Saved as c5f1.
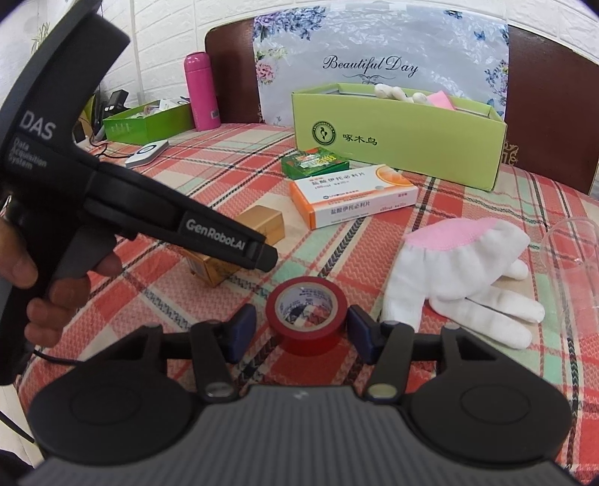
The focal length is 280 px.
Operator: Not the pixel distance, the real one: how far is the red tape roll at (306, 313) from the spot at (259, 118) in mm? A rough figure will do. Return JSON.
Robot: {"value_mm": 544}
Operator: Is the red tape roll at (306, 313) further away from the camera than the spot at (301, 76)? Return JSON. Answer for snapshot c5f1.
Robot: {"value": false}
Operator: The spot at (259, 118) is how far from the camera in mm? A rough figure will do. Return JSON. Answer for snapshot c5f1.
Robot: {"value_mm": 581}
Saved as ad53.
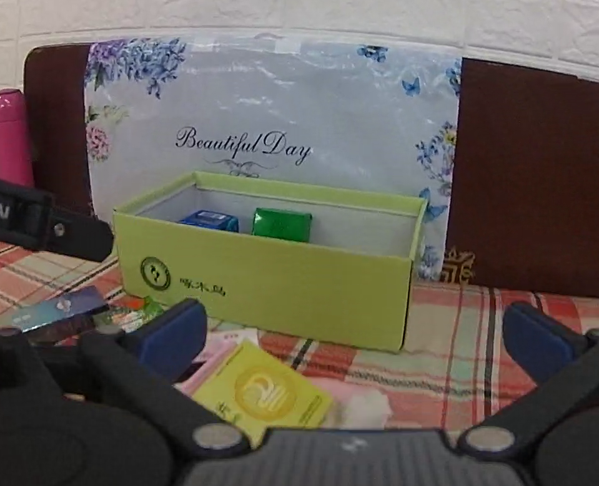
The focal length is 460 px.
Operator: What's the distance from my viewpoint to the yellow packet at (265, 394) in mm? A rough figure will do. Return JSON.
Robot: {"value_mm": 257}
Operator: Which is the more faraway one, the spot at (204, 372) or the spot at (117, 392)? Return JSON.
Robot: {"value": "spot at (204, 372)"}
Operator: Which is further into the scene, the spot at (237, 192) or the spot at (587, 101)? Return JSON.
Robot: {"value": "spot at (237, 192)"}
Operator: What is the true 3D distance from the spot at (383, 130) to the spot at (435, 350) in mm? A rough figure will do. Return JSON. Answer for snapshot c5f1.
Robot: {"value_mm": 289}
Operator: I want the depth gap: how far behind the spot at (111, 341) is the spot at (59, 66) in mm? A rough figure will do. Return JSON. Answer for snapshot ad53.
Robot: {"value_mm": 496}
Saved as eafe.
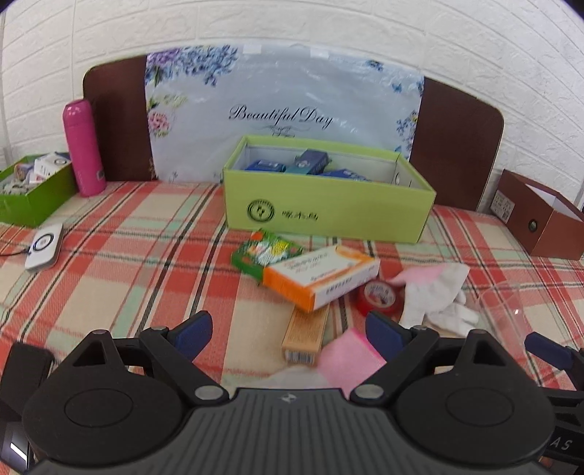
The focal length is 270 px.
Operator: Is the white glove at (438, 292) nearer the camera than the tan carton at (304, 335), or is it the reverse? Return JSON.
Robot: {"value": "tan carton"}
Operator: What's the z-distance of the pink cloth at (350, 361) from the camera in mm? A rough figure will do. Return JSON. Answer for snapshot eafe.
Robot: {"value_mm": 218}
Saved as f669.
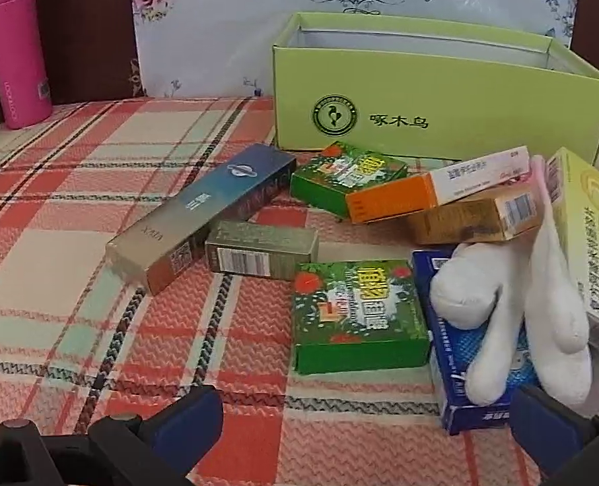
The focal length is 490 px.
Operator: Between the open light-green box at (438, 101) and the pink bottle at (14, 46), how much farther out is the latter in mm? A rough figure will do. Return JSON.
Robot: {"value_mm": 93}
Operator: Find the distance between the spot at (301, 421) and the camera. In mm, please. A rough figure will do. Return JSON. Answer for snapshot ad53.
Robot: {"value_mm": 251}
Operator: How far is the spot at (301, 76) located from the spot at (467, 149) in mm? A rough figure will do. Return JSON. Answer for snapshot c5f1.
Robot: {"value_mm": 353}
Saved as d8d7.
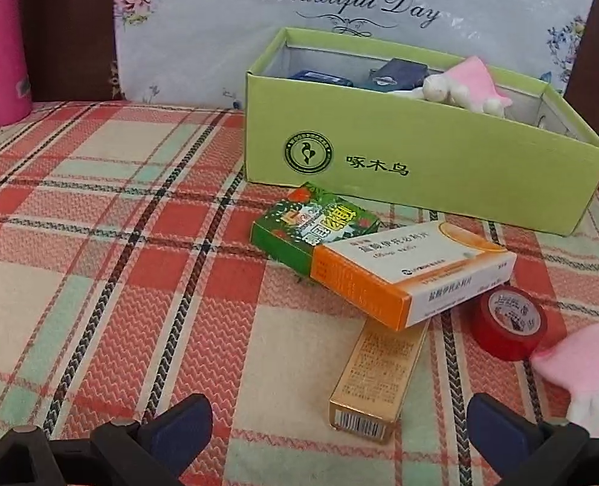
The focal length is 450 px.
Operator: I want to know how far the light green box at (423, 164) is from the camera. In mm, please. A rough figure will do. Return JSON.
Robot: {"value_mm": 314}
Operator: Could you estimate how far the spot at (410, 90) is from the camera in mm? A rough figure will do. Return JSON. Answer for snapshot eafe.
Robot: {"value_mm": 373}
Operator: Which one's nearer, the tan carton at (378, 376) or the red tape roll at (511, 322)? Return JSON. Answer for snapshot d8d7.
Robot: {"value": "tan carton"}
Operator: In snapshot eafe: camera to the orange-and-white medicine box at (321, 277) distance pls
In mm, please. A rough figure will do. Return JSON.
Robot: {"value_mm": 249}
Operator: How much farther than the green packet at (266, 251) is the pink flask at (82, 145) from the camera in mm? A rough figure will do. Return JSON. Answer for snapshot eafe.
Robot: {"value_mm": 62}
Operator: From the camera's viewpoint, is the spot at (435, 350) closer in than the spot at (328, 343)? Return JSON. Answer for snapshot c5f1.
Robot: {"value": true}
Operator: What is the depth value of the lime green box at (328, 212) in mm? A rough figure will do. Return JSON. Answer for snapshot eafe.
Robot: {"value_mm": 344}
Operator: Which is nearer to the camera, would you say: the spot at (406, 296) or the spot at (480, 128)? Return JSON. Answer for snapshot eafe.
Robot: {"value": "spot at (406, 296)"}
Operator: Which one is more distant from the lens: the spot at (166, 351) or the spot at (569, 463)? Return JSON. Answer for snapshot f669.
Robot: {"value": "spot at (166, 351)"}
